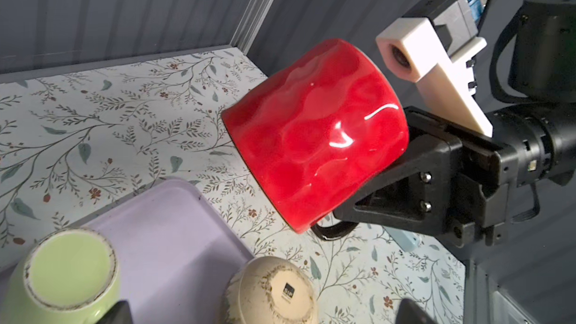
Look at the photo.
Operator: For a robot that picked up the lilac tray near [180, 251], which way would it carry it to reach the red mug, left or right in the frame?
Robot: Right.
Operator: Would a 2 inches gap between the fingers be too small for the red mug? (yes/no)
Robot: Yes.
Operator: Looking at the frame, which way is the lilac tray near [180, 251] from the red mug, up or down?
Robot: Down.
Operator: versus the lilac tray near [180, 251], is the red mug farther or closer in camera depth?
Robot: Closer.
